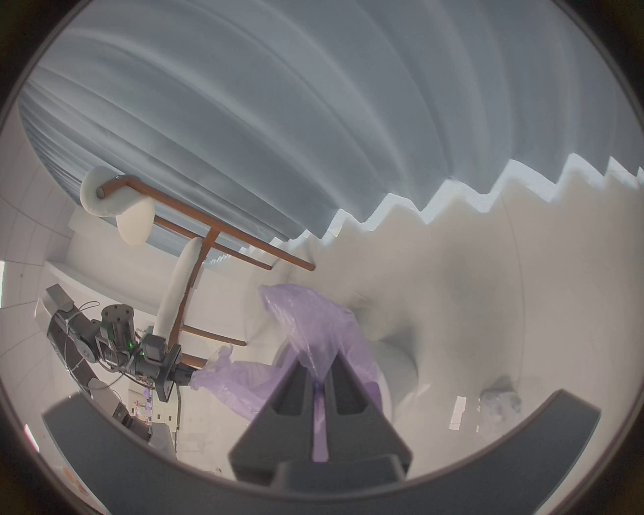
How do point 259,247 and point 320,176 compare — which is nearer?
point 320,176

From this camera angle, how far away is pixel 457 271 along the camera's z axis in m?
0.335

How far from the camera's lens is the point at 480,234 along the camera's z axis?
12.53 inches

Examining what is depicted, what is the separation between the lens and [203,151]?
368mm

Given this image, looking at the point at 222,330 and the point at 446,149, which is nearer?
the point at 446,149

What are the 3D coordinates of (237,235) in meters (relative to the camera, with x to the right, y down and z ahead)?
(-0.253, -0.073, 0.493)

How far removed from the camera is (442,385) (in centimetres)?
26.3

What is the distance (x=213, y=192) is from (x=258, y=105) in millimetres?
407

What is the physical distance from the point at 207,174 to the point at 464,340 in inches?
33.63

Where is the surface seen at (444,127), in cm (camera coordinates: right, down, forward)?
(26.0, -27.7, 26.0)

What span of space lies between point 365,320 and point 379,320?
40mm

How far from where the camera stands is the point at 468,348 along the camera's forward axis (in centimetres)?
26.0

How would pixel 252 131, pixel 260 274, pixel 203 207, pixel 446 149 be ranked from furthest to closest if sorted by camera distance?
pixel 260 274 → pixel 203 207 → pixel 252 131 → pixel 446 149

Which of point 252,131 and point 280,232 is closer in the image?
point 252,131

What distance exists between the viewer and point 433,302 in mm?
350

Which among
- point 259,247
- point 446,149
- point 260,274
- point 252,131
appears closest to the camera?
point 446,149

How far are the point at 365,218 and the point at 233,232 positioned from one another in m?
0.416

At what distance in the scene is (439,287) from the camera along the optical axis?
0.353 m

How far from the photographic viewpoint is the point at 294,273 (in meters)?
0.760

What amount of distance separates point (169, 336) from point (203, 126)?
1.785 ft

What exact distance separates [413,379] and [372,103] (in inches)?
21.01

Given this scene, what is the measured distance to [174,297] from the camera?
33.2cm

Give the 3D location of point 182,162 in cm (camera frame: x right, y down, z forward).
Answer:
(-46.6, -32.7, 44.0)
